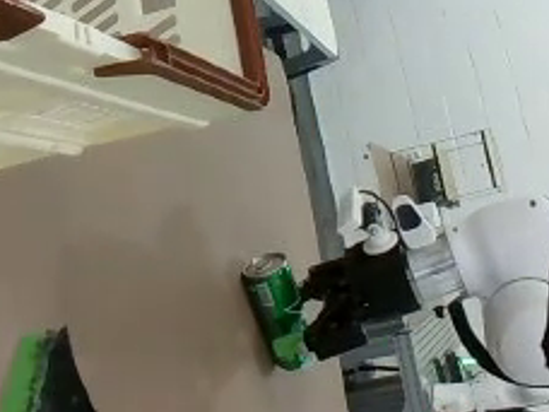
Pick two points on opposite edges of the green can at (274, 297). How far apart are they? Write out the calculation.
Real size ≈ 13.4 cm
Endpoints: (259, 256), (301, 366)
Apparent size = √((301 - 259)² + (366 - 256)²) = 118 px
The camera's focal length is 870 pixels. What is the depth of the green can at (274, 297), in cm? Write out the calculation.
Depth = focal length × real size / apparent size = 870 × 13.4 / 118 = 98.8 cm
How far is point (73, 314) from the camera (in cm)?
60.5
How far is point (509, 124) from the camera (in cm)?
473.3
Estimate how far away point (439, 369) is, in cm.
281.3
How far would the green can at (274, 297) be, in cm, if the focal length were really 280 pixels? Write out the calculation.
Depth = focal length × real size / apparent size = 280 × 13.4 / 118 = 31.8 cm
